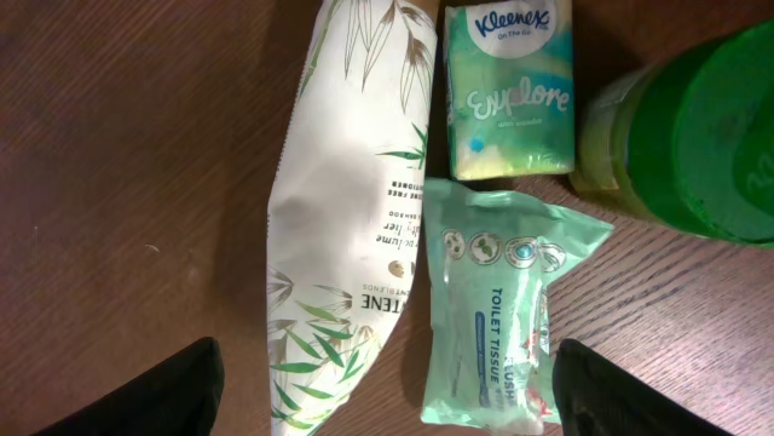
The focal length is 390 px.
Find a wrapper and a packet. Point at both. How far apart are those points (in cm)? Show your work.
Wrapper: at (345, 201), depth ≈ 15.5 cm
Packet: at (509, 36), depth ≈ 16.0 cm
Offset in the image plane ≈ 9.5 cm
Depth offset = 16.0 - 15.5 = 0.5 cm
Total distance = sqrt(offset in the image plane^2 + depth offset^2) = sqrt(9.5^2 + 0.5^2) = 9.5 cm
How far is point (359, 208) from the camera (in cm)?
15.7
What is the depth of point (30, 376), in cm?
23.1
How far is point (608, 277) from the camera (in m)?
0.20
